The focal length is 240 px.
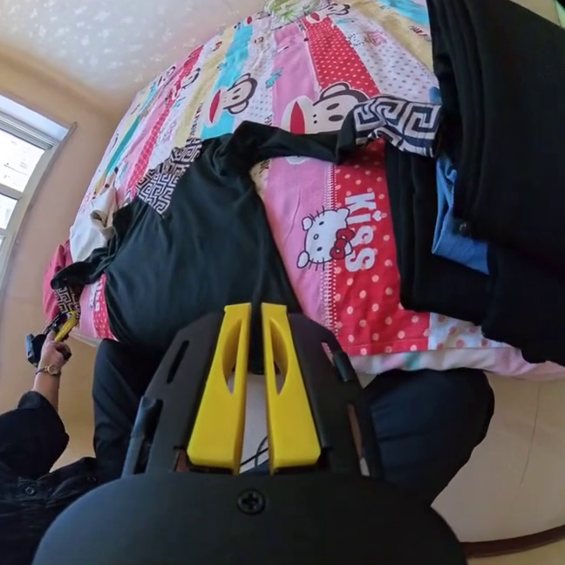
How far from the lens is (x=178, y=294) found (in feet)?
1.252

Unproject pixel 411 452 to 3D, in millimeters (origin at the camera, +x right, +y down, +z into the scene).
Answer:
(136, 162, 189)

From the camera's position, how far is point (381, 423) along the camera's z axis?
23.0 centimetres

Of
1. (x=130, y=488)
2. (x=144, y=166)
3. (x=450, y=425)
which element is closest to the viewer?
(x=130, y=488)

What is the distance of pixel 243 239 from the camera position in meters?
0.350

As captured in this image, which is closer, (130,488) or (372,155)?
(130,488)

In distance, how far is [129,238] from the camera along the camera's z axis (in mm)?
528

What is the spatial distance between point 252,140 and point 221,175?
85 millimetres

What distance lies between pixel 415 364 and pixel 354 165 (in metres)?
0.263

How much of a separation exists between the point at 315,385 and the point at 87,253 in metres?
0.831

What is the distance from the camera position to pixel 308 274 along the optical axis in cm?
28.8

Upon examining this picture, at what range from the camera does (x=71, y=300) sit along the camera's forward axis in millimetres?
579

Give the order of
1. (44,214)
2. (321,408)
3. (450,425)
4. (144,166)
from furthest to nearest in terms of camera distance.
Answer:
(44,214), (144,166), (450,425), (321,408)

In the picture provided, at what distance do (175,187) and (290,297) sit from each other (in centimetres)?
38.6

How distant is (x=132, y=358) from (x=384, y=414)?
1.762ft

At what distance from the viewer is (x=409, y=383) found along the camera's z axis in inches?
9.50

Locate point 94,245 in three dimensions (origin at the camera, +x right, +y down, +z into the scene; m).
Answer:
(-0.567, -0.131, 0.608)

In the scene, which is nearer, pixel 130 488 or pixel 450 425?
pixel 130 488

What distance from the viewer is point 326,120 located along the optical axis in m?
0.374

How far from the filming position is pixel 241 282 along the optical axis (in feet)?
1.078

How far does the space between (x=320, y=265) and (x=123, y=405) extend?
48.7 cm

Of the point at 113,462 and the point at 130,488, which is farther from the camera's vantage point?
the point at 113,462

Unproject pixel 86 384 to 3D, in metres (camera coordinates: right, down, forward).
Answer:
(-1.324, 0.670, 1.219)
